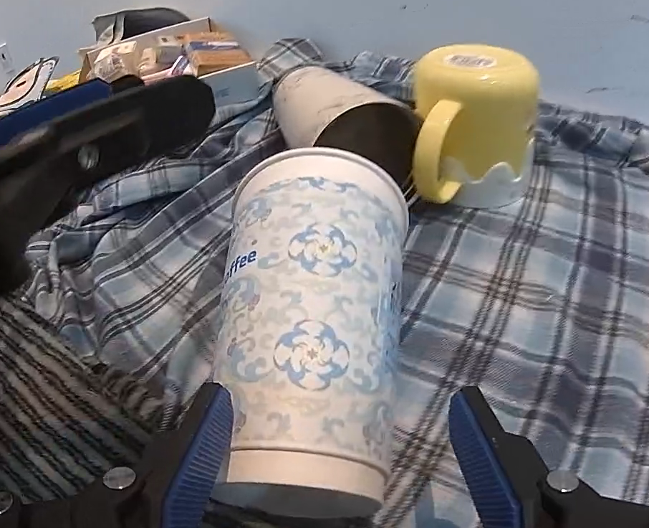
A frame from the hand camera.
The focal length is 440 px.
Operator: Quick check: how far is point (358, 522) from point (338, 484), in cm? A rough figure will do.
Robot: I'd say 5 centimeters.
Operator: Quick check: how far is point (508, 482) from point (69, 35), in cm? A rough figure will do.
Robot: I'd say 98 centimeters.
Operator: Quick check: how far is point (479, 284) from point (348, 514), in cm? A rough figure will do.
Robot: I'd say 14 centimeters.
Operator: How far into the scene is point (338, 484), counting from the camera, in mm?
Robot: I'd estimate 110 millimeters.
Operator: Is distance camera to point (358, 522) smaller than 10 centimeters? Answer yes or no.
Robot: No
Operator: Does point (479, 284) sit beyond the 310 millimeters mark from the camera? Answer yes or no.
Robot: No
